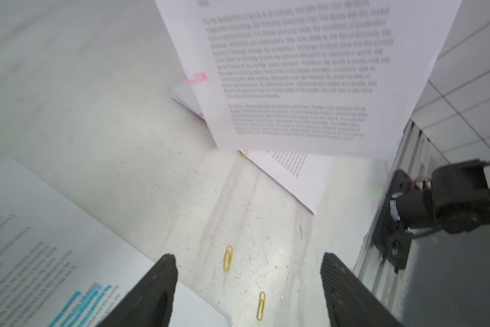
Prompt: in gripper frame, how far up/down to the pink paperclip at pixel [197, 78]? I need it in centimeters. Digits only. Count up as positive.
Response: 5.7

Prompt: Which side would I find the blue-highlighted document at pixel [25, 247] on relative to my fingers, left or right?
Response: left

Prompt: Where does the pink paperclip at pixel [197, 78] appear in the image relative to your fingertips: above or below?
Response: above

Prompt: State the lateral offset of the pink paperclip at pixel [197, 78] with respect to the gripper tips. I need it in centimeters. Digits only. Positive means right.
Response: -4.6

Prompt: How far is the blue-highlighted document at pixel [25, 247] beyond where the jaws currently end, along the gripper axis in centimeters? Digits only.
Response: 6.9

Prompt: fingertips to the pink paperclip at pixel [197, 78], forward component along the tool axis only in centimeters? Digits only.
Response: 14.5

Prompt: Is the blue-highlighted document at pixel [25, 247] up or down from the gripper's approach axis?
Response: down

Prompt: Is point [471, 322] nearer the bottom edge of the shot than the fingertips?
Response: yes

